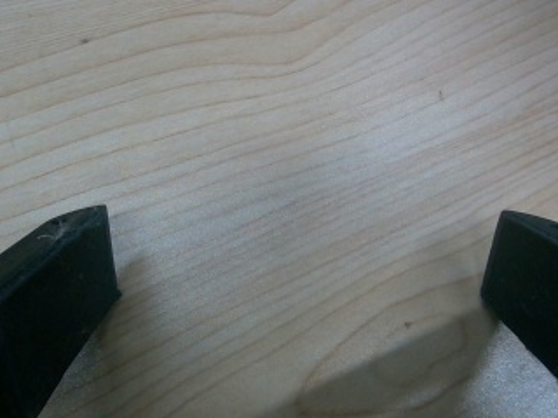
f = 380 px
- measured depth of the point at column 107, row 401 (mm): 84
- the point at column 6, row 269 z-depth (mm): 59
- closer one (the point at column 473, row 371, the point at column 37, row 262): point at column 37, row 262
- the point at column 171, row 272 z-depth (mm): 97
